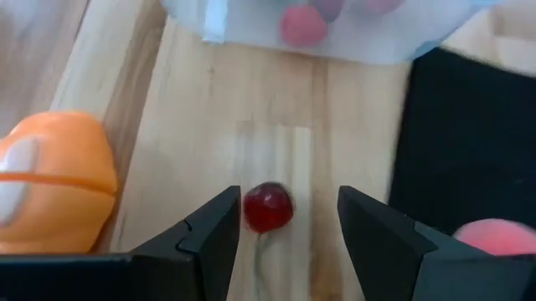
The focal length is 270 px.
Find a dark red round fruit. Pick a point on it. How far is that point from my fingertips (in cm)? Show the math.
Where the fingertips would meet: at (294, 200), depth ≈ 11.0 cm
Dark red round fruit: at (269, 206), depth ≈ 11.3 cm
Ahead = object depth − fingertip depth = 11.3 − 11.0 = 0.3 cm
Right of the fingertips ≈ -1.0 cm
Down from the fingertips ≈ 0.3 cm
Straight-line distance = √(ahead² + right² + down²) = √(0.3² + (-1.0)² + 0.3²) = 1.1 cm
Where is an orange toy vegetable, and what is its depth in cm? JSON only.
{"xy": [59, 181], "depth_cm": 9.4}
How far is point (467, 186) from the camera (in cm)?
14.0
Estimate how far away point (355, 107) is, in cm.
15.5
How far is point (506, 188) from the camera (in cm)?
14.1
